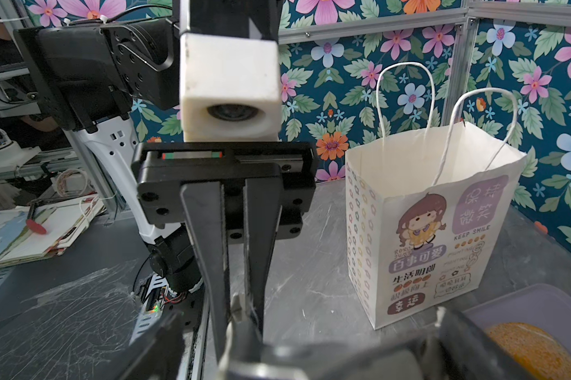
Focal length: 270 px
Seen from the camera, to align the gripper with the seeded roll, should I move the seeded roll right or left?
left

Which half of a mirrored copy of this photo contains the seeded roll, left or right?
left

